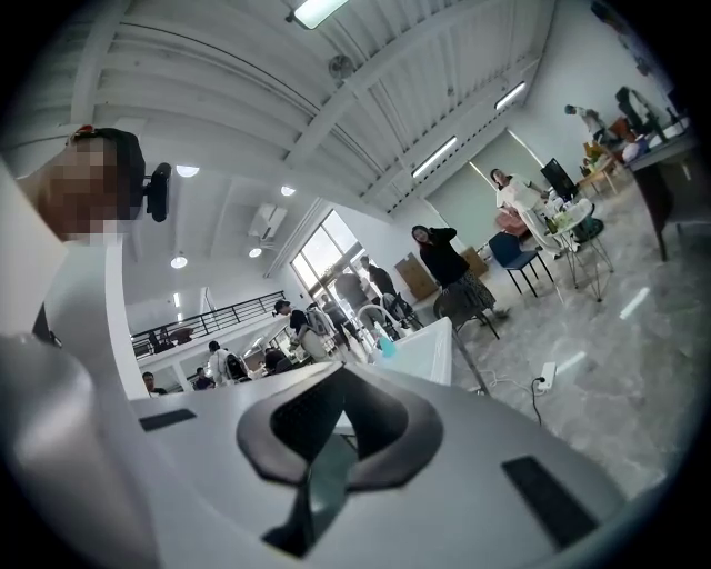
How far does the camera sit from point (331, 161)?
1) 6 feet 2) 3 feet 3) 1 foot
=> 1
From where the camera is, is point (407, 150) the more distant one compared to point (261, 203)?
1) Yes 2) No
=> 2
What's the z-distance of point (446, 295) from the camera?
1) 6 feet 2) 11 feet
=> 1
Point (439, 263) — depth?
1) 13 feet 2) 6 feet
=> 2
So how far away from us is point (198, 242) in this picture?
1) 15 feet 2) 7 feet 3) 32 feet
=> 1
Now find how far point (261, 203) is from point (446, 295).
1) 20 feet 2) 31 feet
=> 1
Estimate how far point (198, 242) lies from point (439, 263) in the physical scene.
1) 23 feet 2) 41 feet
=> 1
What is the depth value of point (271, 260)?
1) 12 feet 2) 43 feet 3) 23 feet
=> 3
